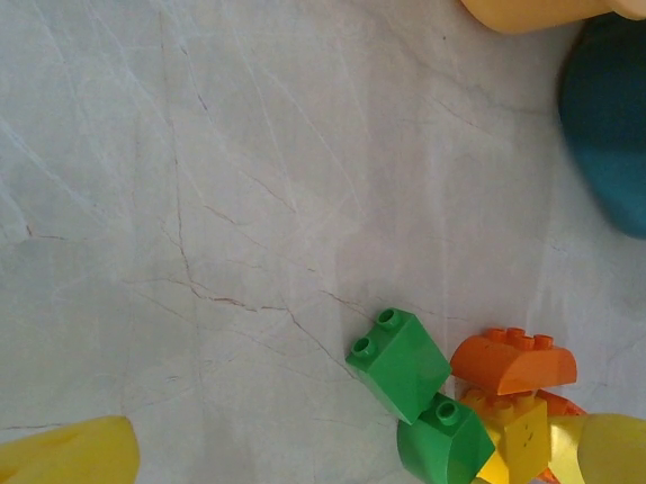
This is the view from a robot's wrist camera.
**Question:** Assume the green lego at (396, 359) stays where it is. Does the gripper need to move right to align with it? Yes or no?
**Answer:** yes

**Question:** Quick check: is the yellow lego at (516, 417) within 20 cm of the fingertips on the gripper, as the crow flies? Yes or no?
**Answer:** yes

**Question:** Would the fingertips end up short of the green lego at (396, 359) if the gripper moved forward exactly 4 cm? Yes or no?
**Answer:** yes

